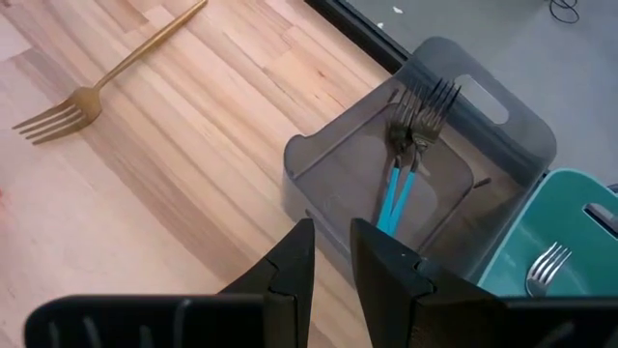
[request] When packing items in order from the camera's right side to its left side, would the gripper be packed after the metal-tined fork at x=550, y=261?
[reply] Yes.
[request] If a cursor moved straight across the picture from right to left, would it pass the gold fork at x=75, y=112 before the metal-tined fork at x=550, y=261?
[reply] No.
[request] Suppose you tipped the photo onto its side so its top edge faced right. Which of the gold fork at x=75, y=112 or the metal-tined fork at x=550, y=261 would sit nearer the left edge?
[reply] The metal-tined fork.
